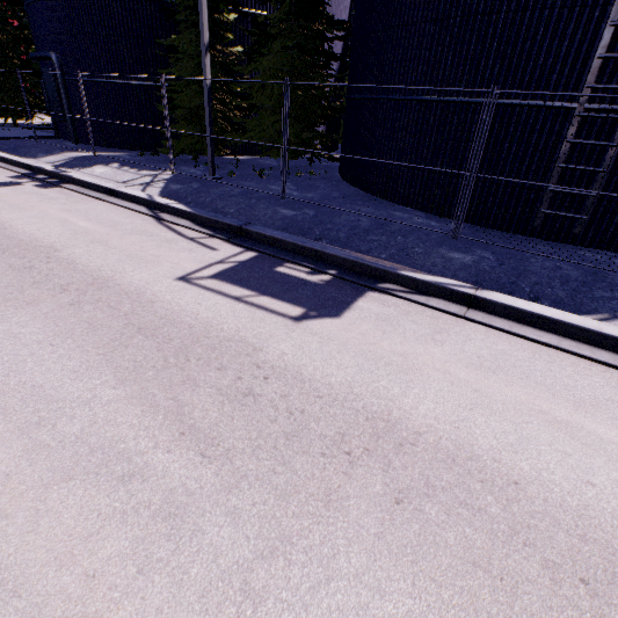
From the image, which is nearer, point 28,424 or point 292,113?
point 28,424

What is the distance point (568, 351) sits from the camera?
5.04 meters

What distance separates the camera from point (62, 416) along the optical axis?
3.47 m

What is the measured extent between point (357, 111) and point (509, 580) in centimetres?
1407

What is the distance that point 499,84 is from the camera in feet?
29.3

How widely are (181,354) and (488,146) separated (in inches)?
361

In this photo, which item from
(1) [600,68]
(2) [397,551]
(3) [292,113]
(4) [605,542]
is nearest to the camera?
(2) [397,551]

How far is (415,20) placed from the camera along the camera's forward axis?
399 inches

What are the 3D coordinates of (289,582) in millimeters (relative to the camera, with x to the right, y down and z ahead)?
(-130, 1784, 2389)

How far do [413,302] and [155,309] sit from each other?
3989 millimetres

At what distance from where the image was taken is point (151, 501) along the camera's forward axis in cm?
281

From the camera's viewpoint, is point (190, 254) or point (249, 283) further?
point (190, 254)

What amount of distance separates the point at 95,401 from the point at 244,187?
32.4ft

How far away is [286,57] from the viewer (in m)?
14.1

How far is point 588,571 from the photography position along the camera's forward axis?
2.58m

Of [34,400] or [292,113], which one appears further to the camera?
[292,113]

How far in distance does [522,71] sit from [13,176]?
15.2 meters

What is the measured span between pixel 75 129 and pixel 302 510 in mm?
23019

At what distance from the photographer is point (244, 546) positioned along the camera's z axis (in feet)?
8.41

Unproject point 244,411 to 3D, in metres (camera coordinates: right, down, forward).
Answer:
(-0.65, 1.03, 3.70)

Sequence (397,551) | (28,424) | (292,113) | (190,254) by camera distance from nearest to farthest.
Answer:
(397,551) < (28,424) < (190,254) < (292,113)

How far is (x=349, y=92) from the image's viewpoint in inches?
569

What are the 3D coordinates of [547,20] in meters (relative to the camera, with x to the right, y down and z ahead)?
(5.07, -6.13, 8.01)
